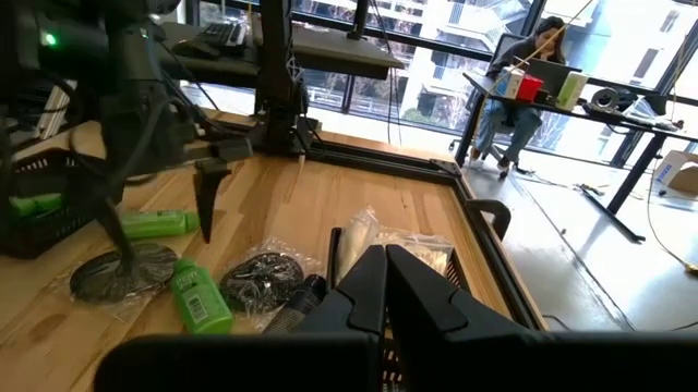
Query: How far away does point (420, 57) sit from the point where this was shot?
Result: About 3.358 meters
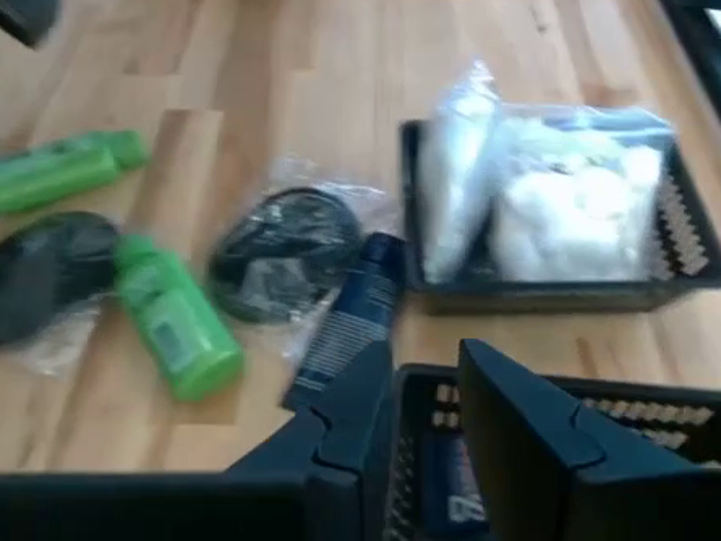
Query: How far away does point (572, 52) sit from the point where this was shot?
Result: About 0.417 meters
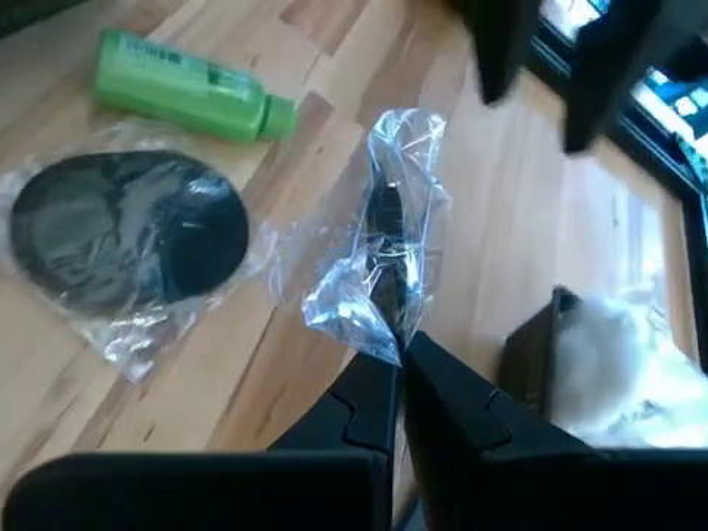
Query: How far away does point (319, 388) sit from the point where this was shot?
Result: About 0.232 meters
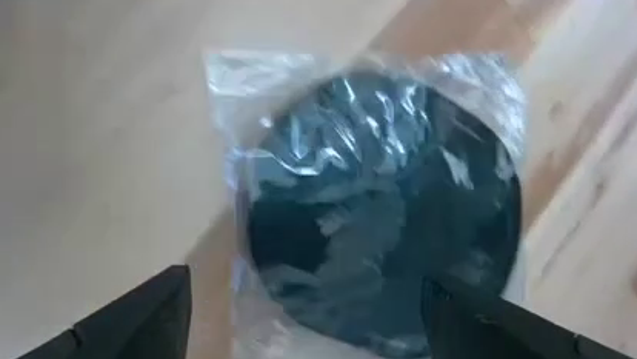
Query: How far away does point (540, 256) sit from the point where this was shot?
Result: About 0.184 meters
